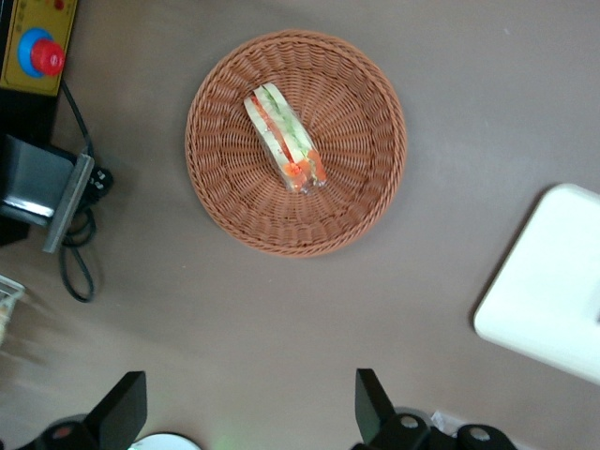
the cream tray-the sandwich closer to camera: The sandwich.
the round reddish-brown basket breadth: 293 millimetres.
depth at the red button: 437 millimetres.
